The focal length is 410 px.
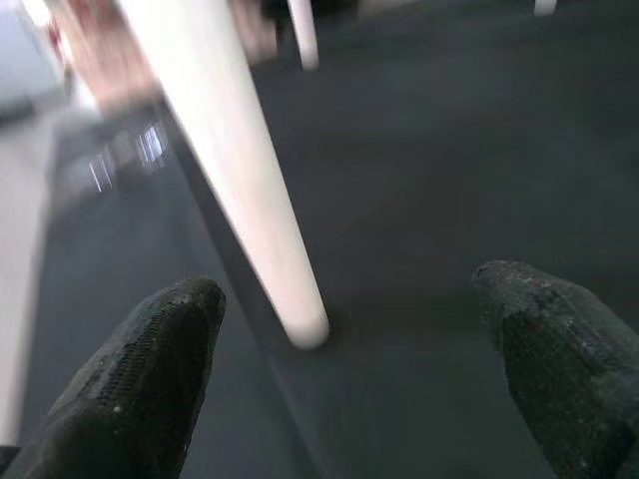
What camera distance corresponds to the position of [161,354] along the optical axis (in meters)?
0.07

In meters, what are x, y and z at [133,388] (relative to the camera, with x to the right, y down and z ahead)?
(-0.029, 0.023, 0.063)

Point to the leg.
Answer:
(234,169)

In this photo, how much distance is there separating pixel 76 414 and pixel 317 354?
6.75 inches

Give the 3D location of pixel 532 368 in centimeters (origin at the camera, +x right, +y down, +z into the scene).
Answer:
(4.0, 2.4, 7.7)

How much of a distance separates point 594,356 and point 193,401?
0.07 metres

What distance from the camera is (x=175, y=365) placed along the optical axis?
7.3cm

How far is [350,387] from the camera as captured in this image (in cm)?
20.4

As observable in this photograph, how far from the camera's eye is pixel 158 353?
7.0cm

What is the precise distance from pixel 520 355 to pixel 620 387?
0.02m

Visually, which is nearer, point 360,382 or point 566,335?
point 566,335

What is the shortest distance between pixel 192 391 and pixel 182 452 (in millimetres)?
11

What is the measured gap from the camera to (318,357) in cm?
22.1

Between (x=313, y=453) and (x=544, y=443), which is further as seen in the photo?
(x=313, y=453)

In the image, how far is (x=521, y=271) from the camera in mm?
89

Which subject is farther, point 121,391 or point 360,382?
point 360,382

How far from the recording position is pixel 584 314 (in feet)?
0.23

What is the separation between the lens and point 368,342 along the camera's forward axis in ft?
0.72
